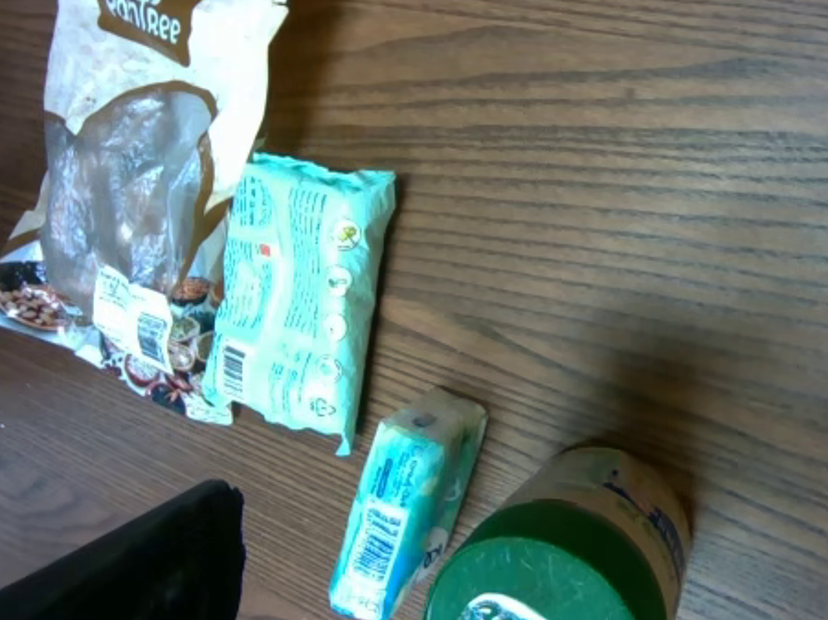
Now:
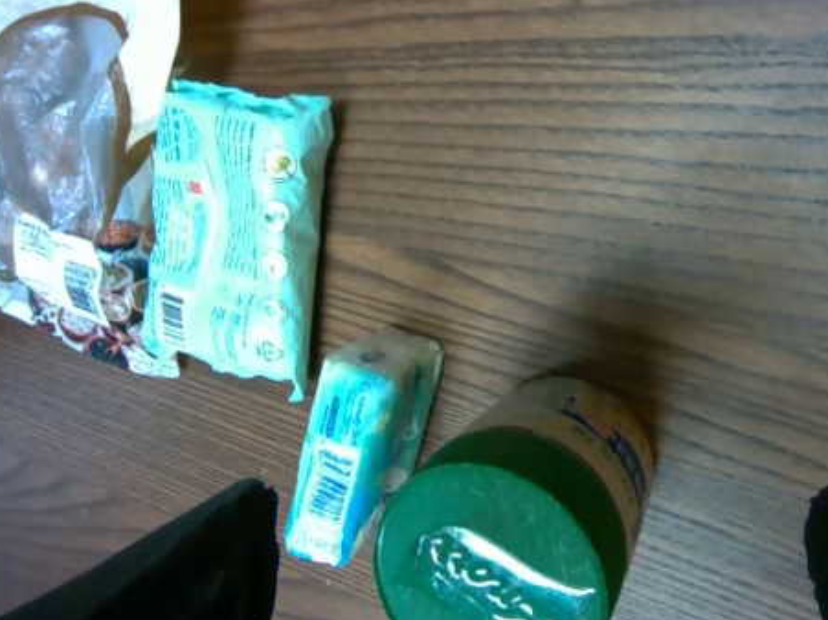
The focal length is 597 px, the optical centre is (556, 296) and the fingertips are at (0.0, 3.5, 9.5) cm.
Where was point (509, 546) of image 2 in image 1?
out of view
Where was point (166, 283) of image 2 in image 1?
[230, 337]
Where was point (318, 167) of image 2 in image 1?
[379, 235]
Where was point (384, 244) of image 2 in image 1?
[437, 310]
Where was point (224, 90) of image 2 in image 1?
[300, 163]
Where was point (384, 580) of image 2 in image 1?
out of view
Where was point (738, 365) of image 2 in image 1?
[776, 445]
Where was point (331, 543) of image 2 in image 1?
[374, 601]
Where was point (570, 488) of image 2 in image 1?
[615, 565]
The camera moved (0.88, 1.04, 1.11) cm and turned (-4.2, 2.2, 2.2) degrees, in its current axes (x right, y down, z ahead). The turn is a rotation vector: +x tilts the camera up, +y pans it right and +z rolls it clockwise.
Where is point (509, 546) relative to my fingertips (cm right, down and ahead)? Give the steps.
In image 1: out of view, so can't triangulate
Depth by eye ~ 14.8 cm
Right of the camera = (x - centre x) * depth / focal length = (509 - 556) * 14.8 / 597 = -1.2 cm
Down from the camera = (y - centre y) * depth / focal length = (546 - 296) * 14.8 / 597 = 6.2 cm
Offset = (right, down, depth) - fingertips = (-1.2, 6.2, 14.8) - (0.0, 3.5, 9.5) = (-1.2, 2.7, 5.3) cm
If I closed now, would that point be between the fingertips? no
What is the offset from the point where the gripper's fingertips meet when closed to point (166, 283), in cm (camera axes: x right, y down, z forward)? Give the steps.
In image 1: (230, 337)
Lens distortion: small
Without the rotation = (230, 337) rotated by (4.2, -2.2, -2.2) degrees = (202, 307)
Parallax in x = 202 - 166 = 36 px
Pixels from centre = 202 - 556 = -354 px
Depth = (focal length * move right - pixels from centre * move ahead) / parallax = (597 * 0.88 - (-354) * 1.11) / 36 = (525.36 - (-392.94)) / 36 = 918.3 / 36 = 25.5 cm
Right of the camera ~ -16.9 cm
Down from the camera ~ -0.6 cm
Offset = (right, down, depth) - fingertips = (-16.9, -0.6, 25.5) - (0.0, 3.5, 9.5) = (-16.9, -4.1, 16.0) cm
If I closed now, would that point be between the fingertips? no
